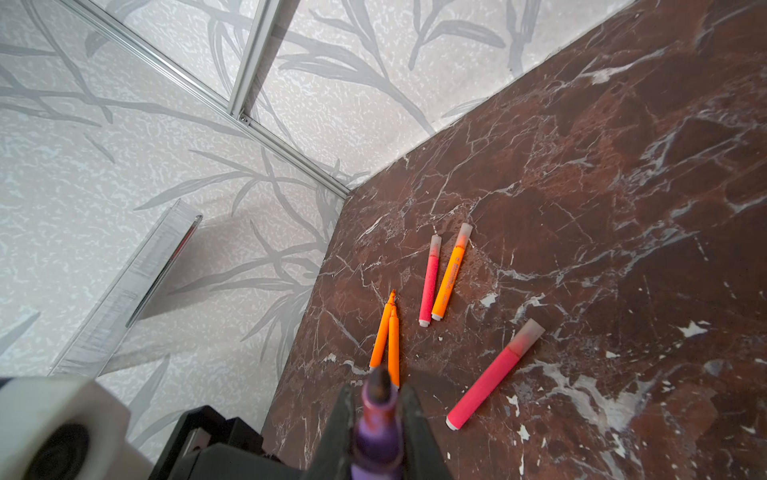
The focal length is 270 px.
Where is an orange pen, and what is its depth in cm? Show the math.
Pixel: (448, 281)
Edges: (435, 319), (467, 223)
Size in the image = √((467 - 435)² + (319 - 223)²) = 101 px
True size ≈ 13.4 cm
Distance = focal length · true size / size in the image = 270 · 13.4 / 101 = 35.8 cm
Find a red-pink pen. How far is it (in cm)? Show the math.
Pixel: (427, 301)
Edges: (423, 326), (437, 235)
Size in the image = √((437 - 423)² + (326 - 235)²) = 92 px
True size ≈ 13.4 cm
Distance = focal length · true size / size in the image = 270 · 13.4 / 92 = 39.3 cm
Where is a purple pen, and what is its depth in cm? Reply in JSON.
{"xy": [376, 444], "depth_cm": 6.6}
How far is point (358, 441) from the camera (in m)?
0.067
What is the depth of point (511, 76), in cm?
49.1
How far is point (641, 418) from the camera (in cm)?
18.6
